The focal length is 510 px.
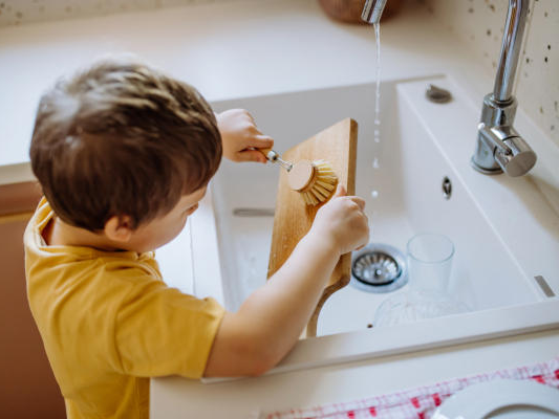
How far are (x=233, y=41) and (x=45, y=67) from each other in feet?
1.45

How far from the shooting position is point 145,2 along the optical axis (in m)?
1.37

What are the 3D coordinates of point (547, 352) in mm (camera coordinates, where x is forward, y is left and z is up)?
(526, -276, -147)

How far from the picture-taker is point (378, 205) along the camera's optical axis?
3.49 ft

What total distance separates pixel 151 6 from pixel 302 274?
1.08 m

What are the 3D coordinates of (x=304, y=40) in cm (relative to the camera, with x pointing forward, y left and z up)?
(121, -6, 40)

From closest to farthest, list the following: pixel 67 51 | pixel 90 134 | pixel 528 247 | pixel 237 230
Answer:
pixel 90 134 → pixel 528 247 → pixel 237 230 → pixel 67 51

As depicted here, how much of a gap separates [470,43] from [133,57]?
810 millimetres

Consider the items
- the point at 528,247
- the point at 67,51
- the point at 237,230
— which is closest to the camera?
the point at 528,247

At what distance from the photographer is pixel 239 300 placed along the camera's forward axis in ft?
2.87

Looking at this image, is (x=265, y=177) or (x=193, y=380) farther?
(x=265, y=177)

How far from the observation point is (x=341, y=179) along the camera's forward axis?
71cm

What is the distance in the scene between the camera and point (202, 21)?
1323 mm

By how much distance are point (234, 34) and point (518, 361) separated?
102cm

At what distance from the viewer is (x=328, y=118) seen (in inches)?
42.7

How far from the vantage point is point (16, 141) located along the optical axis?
37.4 inches

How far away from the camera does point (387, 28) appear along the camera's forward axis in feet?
4.04

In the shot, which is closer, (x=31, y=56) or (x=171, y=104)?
(x=171, y=104)

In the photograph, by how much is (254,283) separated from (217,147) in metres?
0.41

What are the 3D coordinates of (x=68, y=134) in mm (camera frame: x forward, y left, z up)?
(473, 199, 71)

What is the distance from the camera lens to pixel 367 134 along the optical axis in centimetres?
112

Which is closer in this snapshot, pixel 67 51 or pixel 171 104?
pixel 171 104

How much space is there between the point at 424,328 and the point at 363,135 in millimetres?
636
